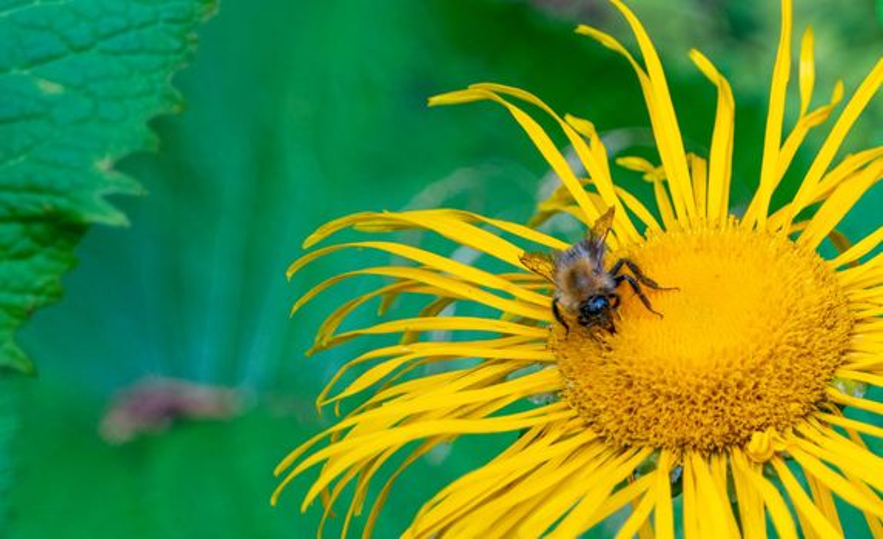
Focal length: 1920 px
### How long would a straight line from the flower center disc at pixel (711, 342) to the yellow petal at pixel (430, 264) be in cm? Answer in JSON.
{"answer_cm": 3.3}

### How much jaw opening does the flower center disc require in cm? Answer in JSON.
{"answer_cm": 2.8}

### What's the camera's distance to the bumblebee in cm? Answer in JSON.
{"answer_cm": 19.3}

